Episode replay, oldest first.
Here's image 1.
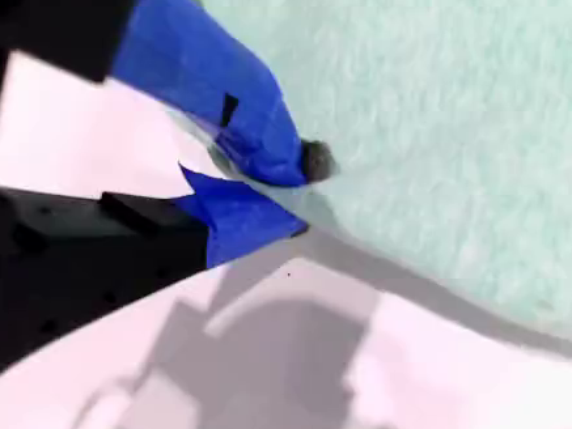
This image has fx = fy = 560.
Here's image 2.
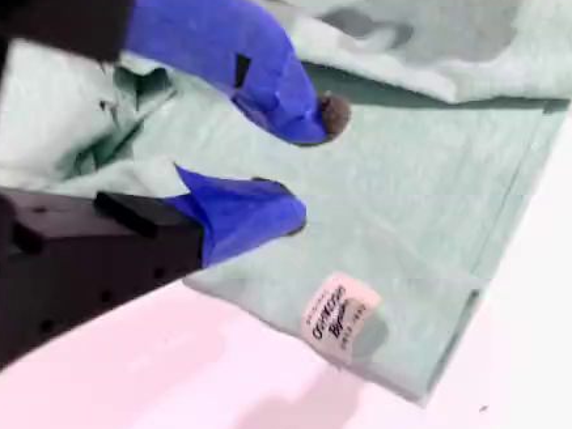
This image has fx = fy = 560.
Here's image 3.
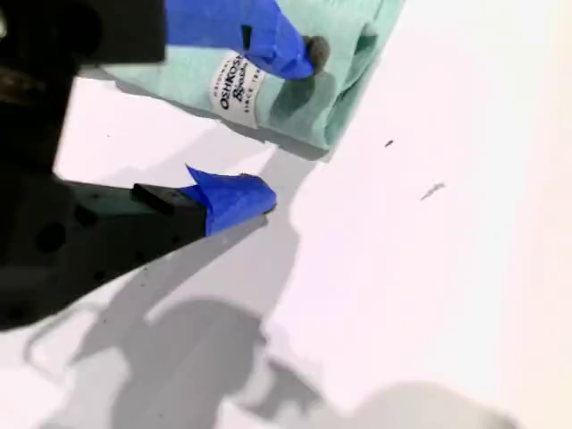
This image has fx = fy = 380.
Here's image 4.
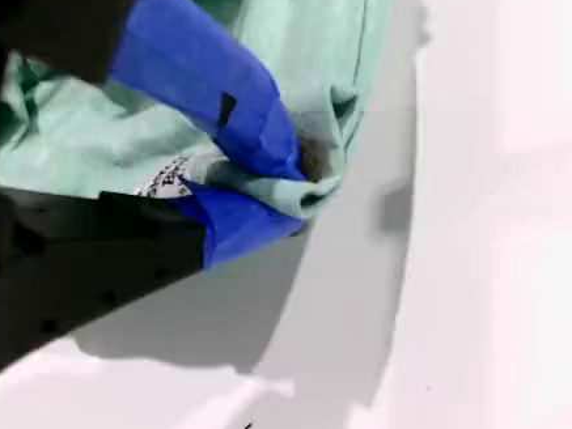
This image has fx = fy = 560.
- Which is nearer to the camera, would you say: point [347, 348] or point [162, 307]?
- point [347, 348]
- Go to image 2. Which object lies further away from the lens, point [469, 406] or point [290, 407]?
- point [290, 407]
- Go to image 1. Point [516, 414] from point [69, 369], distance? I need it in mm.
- 123 mm
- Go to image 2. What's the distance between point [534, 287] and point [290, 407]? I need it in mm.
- 84 mm
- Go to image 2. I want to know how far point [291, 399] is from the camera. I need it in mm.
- 174 mm
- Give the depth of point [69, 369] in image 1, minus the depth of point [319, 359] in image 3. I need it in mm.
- 54 mm
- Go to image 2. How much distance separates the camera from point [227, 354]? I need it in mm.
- 190 mm
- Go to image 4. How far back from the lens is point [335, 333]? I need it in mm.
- 149 mm
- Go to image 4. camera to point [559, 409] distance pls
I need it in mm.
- 119 mm
